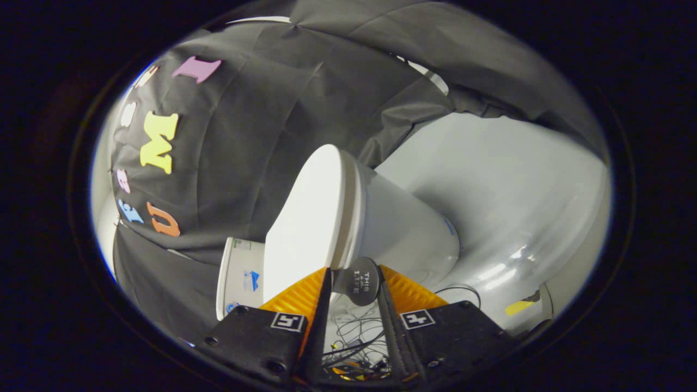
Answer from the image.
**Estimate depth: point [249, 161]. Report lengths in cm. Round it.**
81

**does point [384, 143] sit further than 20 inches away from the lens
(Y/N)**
Y

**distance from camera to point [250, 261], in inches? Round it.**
19

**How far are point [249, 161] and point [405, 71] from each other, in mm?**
991

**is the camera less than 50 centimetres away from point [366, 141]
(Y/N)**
N

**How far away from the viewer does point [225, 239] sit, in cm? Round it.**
105

